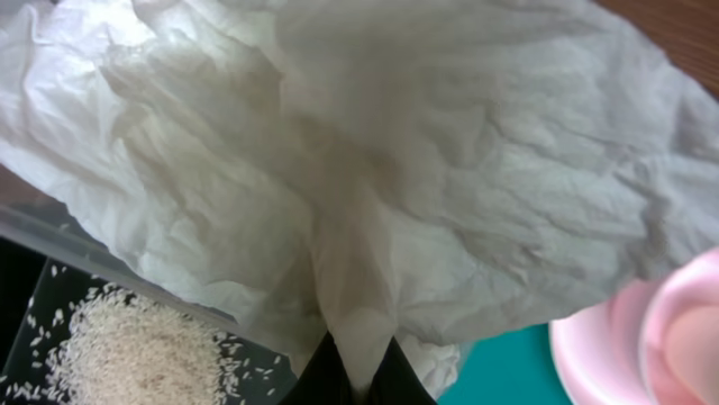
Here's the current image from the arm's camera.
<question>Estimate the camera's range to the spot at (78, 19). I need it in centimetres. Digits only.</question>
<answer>21.5</answer>
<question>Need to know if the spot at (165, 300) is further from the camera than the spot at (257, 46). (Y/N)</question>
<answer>Y</answer>
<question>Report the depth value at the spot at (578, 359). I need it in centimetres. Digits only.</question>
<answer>23.9</answer>
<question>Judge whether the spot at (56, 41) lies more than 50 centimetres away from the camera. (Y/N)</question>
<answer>N</answer>
